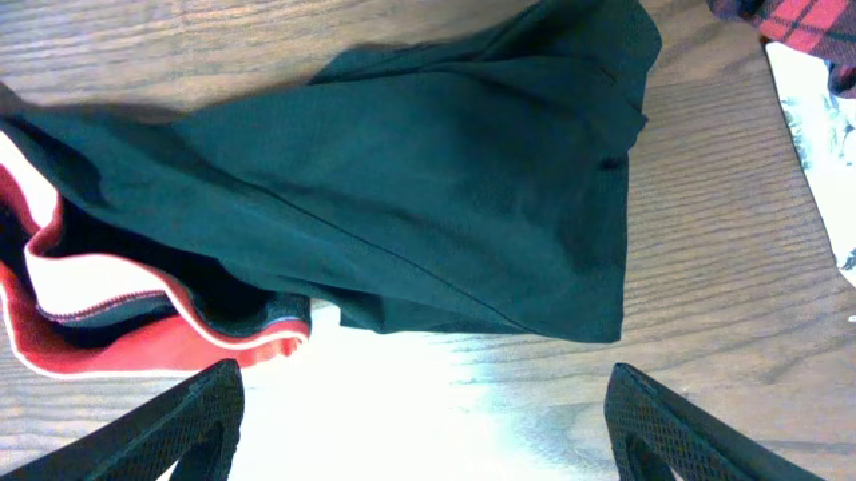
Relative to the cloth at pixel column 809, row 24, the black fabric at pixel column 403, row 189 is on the left in the image.
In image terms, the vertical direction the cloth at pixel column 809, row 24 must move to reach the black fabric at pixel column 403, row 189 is down.
